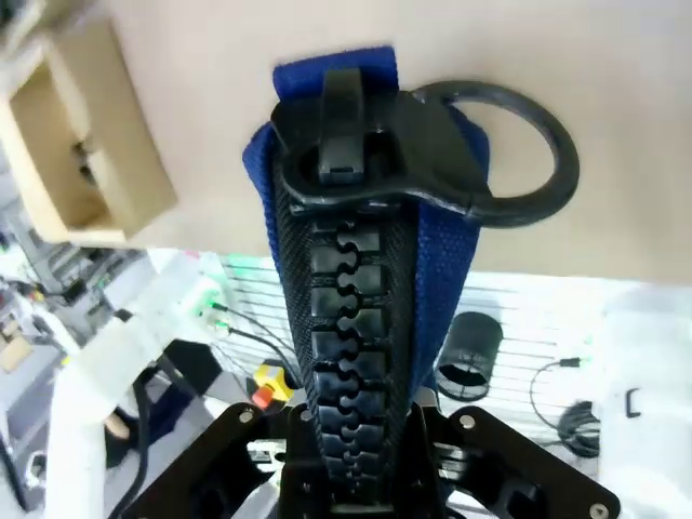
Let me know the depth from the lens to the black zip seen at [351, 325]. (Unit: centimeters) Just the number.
7.2
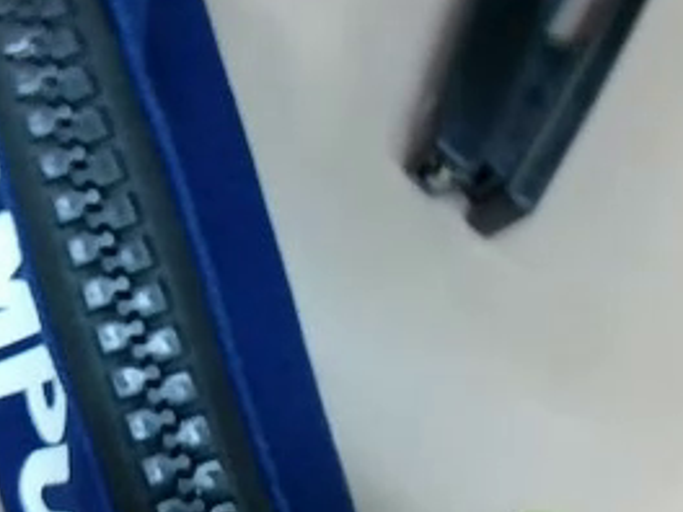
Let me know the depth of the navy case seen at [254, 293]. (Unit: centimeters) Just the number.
21.9
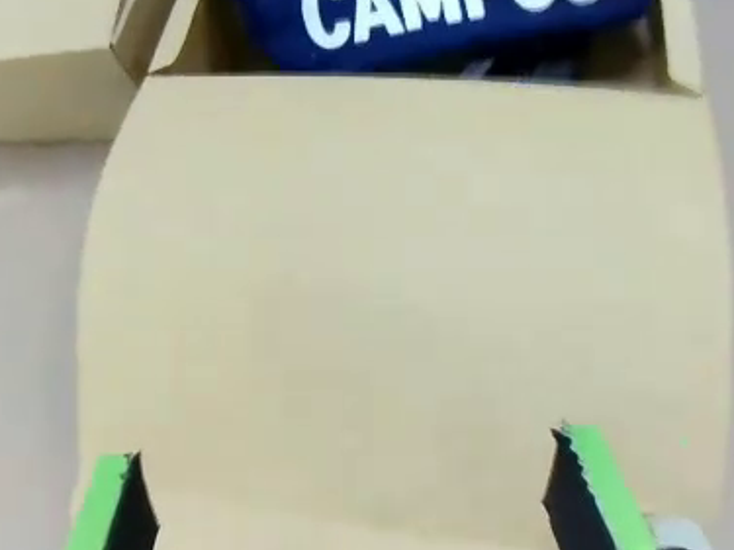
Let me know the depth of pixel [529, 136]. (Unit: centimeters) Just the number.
26.4
